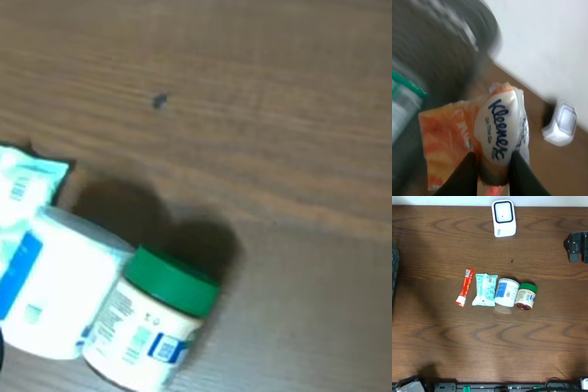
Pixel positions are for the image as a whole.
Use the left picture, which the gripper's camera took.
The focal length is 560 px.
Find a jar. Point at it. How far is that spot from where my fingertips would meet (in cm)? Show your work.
Where the fingertips would meet: at (270, 341), depth ≈ 9.5 cm
Jar: at (148, 329), depth ≈ 36.5 cm
Forward = object depth − fingertip depth = 36.5 − 9.5 = 27.0 cm
Right of the fingertips ≈ -8.0 cm
Down from the fingertips ≈ 9.1 cm
Straight-line distance = √(forward² + right² + down²) = √(27.0² + (-8.0)² + 9.1²) = 29.6 cm
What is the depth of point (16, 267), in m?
0.373
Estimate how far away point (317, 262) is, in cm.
42.9
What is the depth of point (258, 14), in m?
0.483
